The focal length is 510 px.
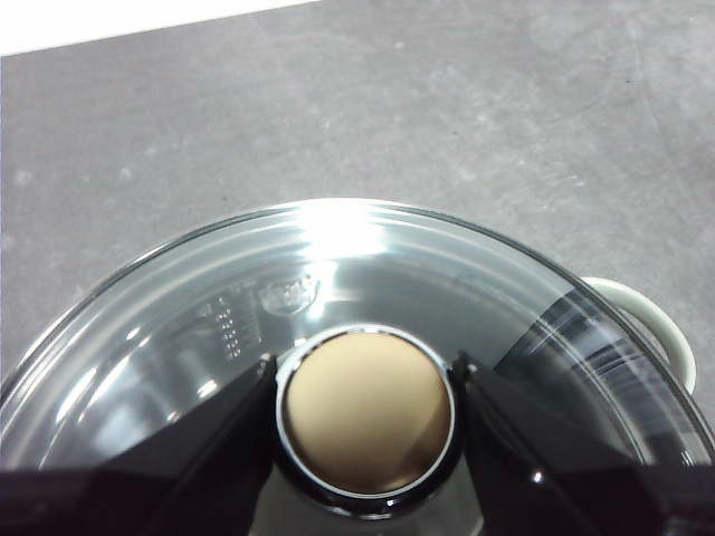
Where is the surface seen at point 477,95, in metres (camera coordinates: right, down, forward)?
(0.114, -0.177, 0.519)

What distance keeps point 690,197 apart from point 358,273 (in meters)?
0.37

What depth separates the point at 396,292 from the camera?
0.21m

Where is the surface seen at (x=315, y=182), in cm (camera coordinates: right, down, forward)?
(-4.2, -7.3, 43.0)

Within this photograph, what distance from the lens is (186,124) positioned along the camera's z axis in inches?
18.32

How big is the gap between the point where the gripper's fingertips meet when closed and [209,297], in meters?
0.10

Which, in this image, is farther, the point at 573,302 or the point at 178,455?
the point at 573,302

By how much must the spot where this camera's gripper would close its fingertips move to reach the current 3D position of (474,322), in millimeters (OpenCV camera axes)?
(45, -5, 79)

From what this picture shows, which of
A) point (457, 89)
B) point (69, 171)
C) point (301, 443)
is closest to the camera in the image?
point (301, 443)

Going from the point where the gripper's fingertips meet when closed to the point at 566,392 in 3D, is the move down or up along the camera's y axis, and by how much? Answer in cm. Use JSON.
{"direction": "down", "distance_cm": 2.1}

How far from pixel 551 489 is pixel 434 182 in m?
0.38

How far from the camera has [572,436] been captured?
8.8cm

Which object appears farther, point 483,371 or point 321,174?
point 321,174

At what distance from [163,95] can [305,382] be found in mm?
459

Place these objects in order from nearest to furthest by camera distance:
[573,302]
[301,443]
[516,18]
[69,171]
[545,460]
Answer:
[545,460] → [301,443] → [573,302] → [69,171] → [516,18]

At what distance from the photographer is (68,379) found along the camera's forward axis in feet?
0.60

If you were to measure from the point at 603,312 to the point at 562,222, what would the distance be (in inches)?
9.16

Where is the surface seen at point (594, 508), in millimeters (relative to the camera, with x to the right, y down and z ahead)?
(29, 31, 66)

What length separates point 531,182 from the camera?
445mm

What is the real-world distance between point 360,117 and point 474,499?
0.41 m

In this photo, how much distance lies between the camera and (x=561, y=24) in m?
0.61

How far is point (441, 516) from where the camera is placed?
0.406 ft

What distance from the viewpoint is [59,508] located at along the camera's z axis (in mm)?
52

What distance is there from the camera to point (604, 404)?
191 millimetres

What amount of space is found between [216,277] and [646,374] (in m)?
0.17

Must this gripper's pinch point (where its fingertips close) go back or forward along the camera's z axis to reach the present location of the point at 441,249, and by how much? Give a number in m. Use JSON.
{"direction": "forward", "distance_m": 0.084}

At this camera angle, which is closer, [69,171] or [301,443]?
[301,443]
